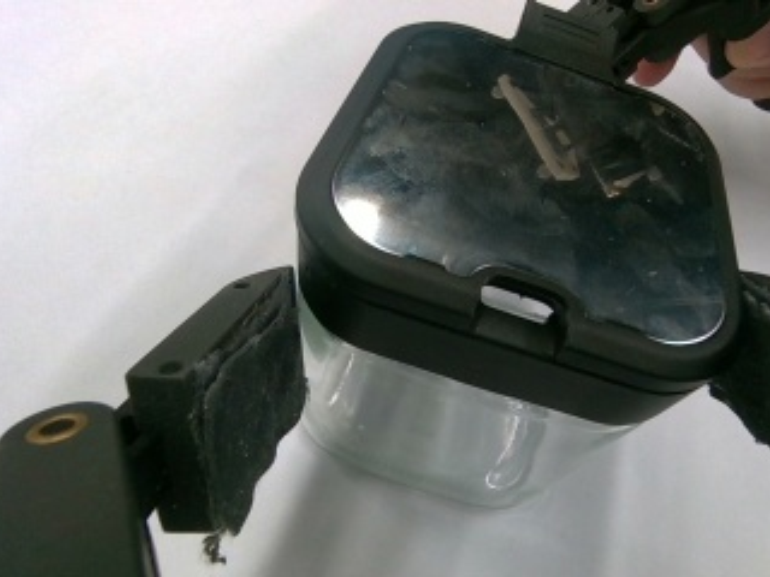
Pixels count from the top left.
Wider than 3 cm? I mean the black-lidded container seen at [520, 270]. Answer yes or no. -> yes
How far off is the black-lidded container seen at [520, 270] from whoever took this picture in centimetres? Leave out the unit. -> 8.0
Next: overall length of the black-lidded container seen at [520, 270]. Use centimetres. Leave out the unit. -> 10.9
